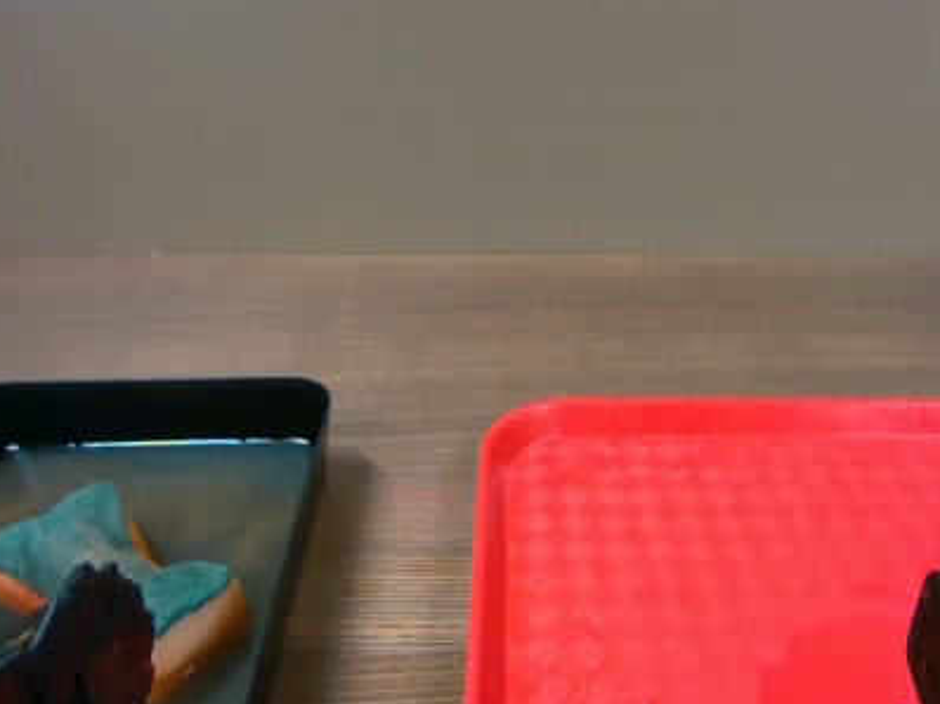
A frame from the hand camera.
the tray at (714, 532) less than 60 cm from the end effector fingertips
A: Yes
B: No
A
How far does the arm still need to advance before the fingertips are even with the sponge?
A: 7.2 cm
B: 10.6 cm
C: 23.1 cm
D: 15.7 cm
D
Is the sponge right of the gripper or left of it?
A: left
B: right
A
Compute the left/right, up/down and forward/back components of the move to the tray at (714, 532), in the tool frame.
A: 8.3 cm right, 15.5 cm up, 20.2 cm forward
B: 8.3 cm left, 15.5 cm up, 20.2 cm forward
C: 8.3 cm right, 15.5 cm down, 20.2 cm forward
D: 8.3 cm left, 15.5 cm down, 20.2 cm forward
C
